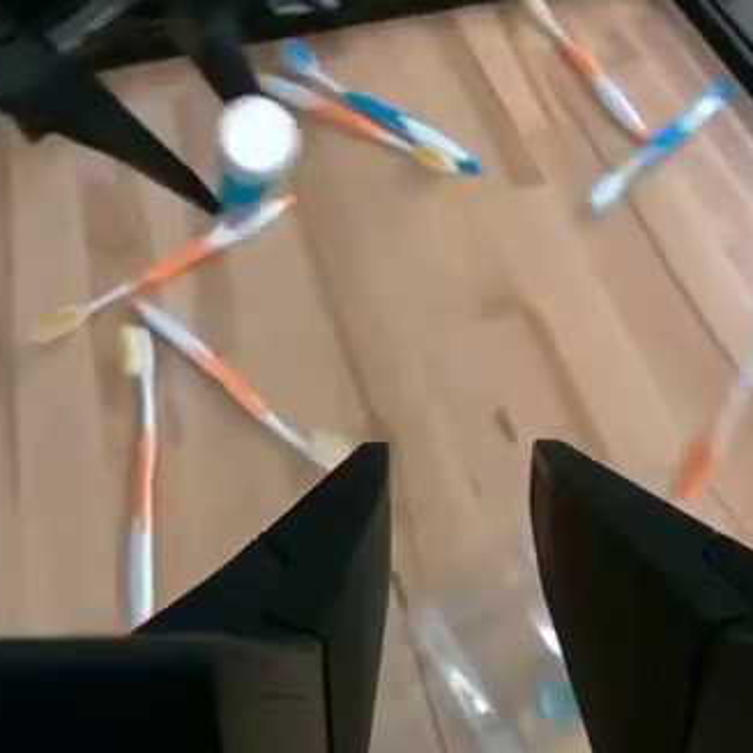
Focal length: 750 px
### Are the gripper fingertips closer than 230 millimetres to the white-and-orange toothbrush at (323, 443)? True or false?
False

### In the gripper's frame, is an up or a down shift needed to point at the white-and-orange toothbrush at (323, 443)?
Down

